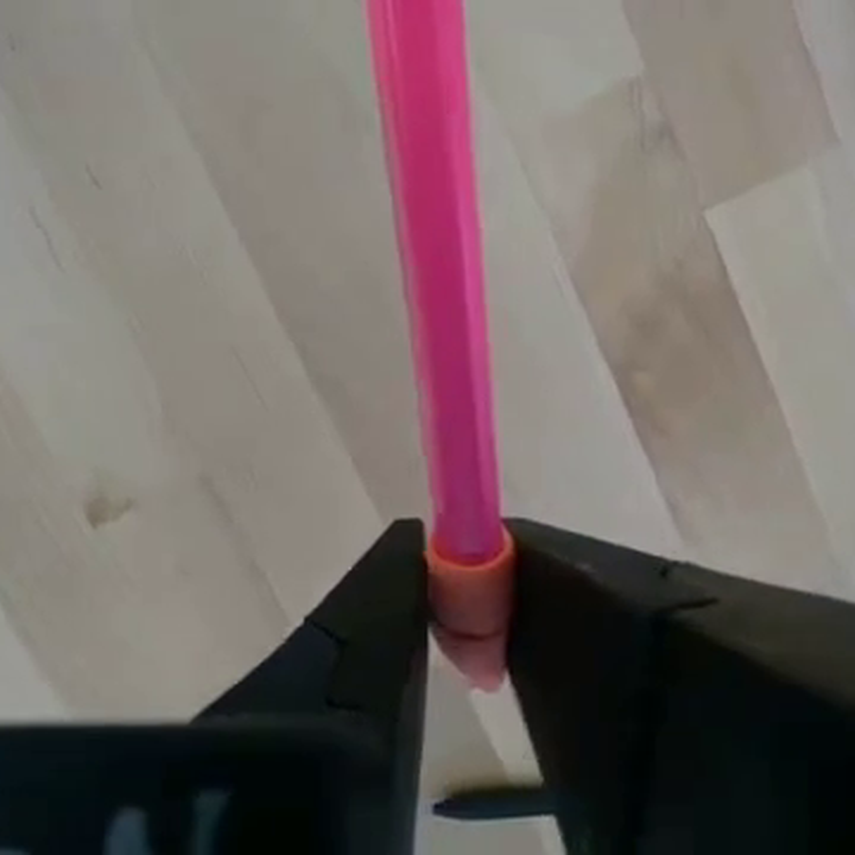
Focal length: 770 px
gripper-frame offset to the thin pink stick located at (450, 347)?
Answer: 0.5 cm to the left, 3.6 cm up and 2.3 cm back in the hand's frame.
